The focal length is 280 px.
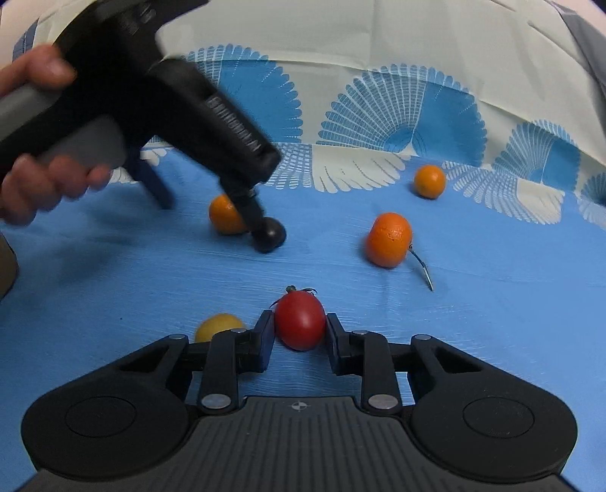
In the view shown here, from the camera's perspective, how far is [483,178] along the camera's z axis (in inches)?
12.94

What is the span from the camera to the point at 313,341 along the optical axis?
12.6 cm

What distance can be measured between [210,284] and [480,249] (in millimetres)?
226

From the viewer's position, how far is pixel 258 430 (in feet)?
0.158

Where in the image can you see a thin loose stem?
[424, 267]

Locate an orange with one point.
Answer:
(227,215)

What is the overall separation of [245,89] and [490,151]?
15.28 inches

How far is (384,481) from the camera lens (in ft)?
0.111

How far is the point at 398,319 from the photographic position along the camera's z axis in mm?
162

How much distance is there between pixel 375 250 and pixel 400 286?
3.0 cm

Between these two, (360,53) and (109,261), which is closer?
(109,261)

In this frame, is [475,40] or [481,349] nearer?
[481,349]

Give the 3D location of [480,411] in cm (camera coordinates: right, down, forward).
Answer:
(4.0, 3.5, 4.6)

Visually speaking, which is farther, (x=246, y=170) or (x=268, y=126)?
(x=268, y=126)

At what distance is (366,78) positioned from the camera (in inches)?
13.24

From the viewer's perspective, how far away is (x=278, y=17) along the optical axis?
11.79 inches

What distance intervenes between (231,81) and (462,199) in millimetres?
347

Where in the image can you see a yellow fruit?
(220, 327)

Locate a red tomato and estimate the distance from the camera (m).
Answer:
(301, 321), 0.122 m

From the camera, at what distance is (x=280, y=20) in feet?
0.990

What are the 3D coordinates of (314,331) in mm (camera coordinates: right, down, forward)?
(6, 35, 123)
